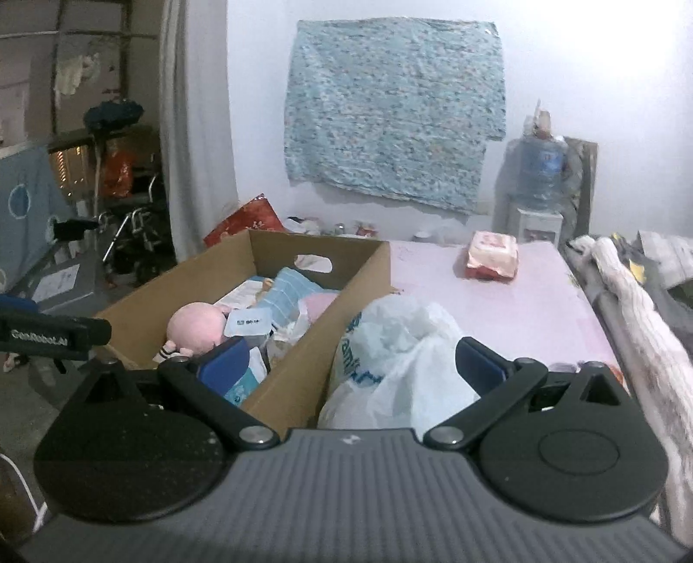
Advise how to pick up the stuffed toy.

Grip its soft body gently from above

How far are the pink table located at x=541, y=312 and the pink plush toy located at x=197, y=325 from each other? Use a full sentence.

distance from the pink table located at x=541, y=312 to the pink plush toy located at x=197, y=325 is roughly 550 mm

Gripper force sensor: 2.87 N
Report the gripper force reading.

2.87 N

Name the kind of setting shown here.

A cluttered indoor room

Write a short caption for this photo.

A robot gripper faces a cluttered room with an open box of assorted items and a full plastic bag.

